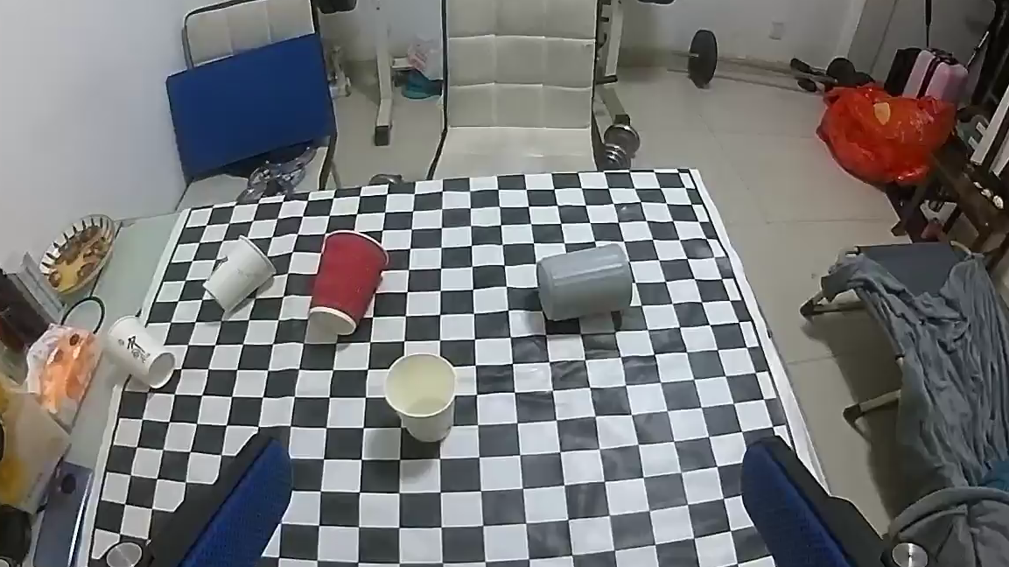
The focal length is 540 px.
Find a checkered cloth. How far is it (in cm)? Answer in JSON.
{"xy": [575, 522], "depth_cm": 53.6}
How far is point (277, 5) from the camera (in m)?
1.26
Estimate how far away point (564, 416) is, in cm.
61.7
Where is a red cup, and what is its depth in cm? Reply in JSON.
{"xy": [352, 257], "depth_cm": 67.0}
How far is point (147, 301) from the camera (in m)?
0.70
